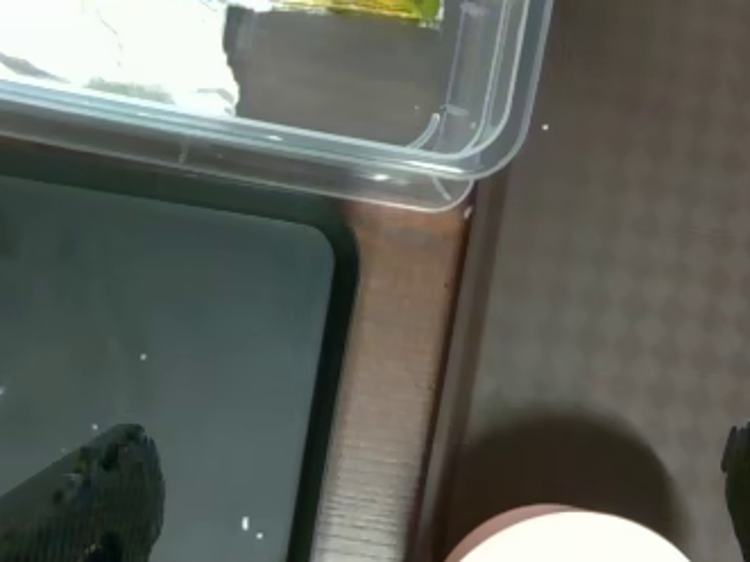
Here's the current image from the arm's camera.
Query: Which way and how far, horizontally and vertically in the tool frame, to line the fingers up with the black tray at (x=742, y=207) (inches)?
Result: The sideways and vertical offset from the gripper's axis to the black tray at (x=742, y=207) is 5.4 inches to the right and 3.0 inches down.
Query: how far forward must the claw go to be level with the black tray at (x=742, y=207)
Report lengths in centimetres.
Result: The black tray at (x=742, y=207): 22.8 centimetres.
